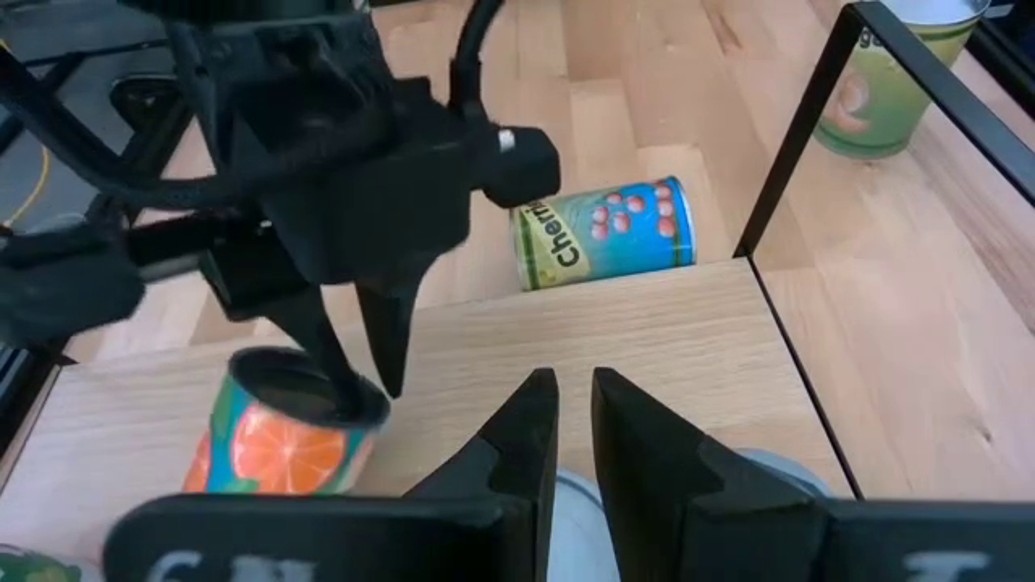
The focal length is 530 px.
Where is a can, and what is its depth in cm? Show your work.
Location: (605, 233)
Edge pixels: (517, 250), (692, 218)
Size in pixels = √((692 - 517)² + (250 - 218)²) = 178 px
True size ≈ 9.7 cm
Depth = focal length × true size / size in pixels = 530 × 9.7 / 178 = 28.9 cm
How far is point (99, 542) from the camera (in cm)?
24.2
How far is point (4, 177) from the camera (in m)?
2.049
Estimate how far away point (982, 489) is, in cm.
24.4
